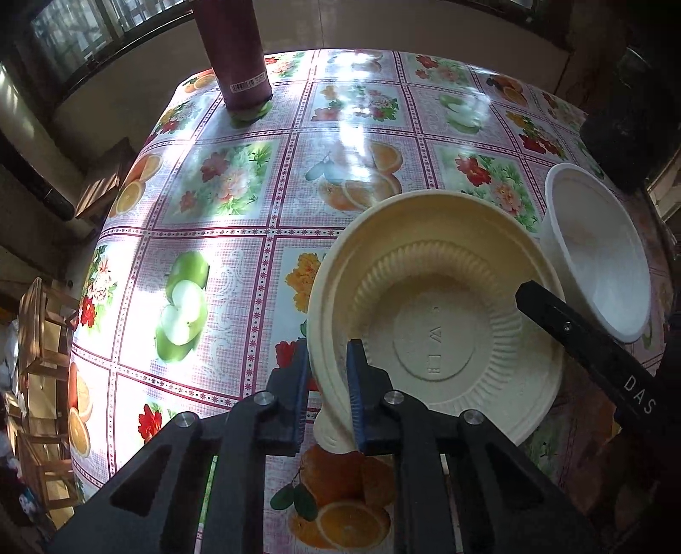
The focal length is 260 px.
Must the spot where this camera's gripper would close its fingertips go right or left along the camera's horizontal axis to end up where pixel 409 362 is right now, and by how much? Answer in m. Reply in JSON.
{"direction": "right", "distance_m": 0.050}

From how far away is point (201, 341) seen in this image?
16.4 centimetres

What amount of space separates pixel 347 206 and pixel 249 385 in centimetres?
14.5

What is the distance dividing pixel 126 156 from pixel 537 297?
4.277 ft

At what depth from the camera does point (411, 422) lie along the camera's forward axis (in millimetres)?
66

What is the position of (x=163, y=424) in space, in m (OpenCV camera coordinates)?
(-0.119, 0.105, 0.142)

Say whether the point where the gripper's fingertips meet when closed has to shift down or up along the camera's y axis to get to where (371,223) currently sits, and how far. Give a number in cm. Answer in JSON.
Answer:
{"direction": "up", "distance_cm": 6.4}

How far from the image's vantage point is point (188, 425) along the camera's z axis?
0.062 metres

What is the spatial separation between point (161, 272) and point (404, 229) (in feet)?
0.613

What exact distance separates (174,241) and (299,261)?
114 mm

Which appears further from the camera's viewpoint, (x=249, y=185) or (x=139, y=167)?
(x=139, y=167)

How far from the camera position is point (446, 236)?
0.150 metres

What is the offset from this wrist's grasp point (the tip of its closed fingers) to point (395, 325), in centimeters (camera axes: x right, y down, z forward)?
(4.1, -0.7, 2.4)

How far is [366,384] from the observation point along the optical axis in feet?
0.284

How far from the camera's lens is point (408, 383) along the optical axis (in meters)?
0.143

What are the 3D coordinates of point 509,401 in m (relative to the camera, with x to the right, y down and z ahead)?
(0.103, 0.069, 0.110)

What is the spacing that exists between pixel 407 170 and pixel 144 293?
0.804 feet

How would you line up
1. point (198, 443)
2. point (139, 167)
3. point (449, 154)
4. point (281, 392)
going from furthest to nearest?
point (139, 167) → point (449, 154) → point (281, 392) → point (198, 443)

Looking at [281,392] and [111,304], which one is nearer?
[281,392]

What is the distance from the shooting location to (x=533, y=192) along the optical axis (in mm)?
190

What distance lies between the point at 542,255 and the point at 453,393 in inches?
3.89

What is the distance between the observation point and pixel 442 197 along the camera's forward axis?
13.5 centimetres

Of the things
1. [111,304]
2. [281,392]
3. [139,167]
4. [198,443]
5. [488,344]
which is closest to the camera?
[198,443]

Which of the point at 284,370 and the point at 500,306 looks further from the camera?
the point at 500,306

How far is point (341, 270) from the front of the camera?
12.6 cm

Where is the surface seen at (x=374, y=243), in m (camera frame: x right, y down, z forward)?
(0.026, -0.020, 0.142)

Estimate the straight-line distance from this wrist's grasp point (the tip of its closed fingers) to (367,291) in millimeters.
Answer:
42
